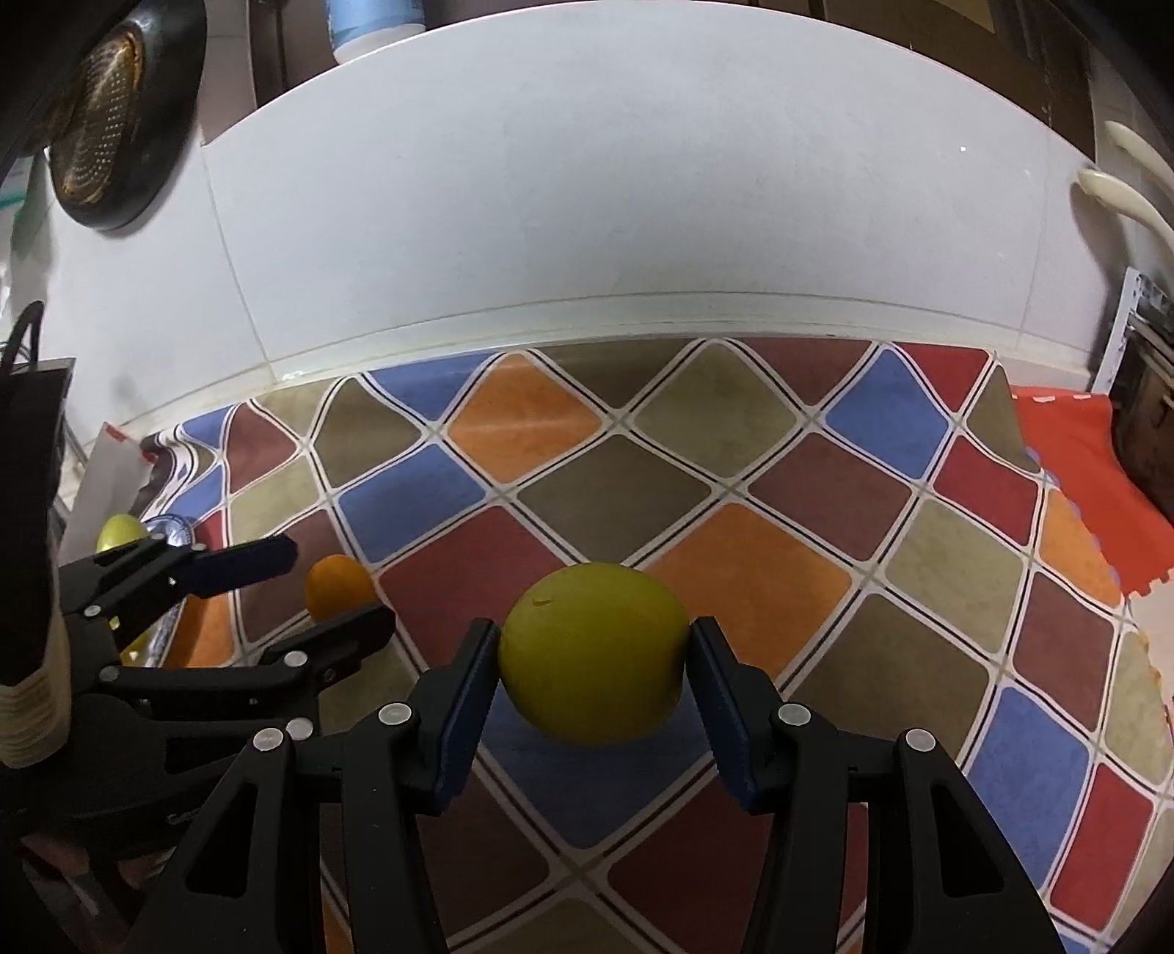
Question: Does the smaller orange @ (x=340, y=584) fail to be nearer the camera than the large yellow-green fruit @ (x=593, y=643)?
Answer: Yes.

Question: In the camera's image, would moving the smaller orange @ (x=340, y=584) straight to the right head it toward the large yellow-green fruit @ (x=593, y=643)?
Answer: Yes.

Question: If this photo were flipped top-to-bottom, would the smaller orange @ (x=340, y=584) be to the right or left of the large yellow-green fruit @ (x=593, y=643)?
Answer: Left.

